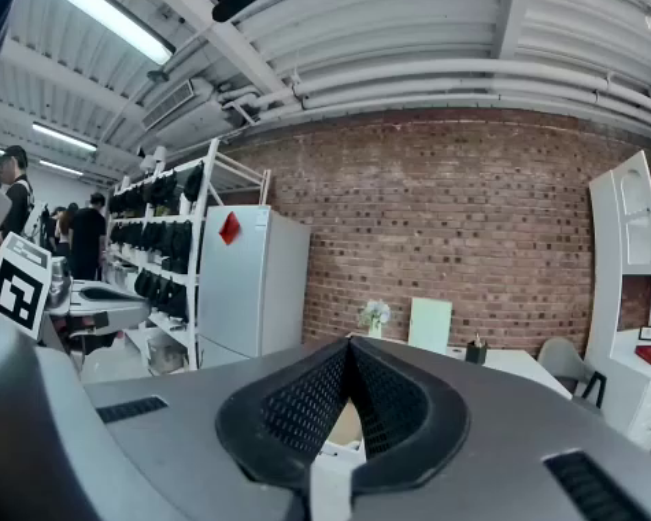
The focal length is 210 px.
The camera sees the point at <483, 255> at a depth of 44.5 inches.
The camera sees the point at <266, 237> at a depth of 43.3 inches.
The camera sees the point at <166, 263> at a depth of 56.0 inches.
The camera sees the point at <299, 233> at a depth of 56.2 inches.
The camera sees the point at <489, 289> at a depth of 43.8 inches.
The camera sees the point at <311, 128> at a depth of 66.2 inches.
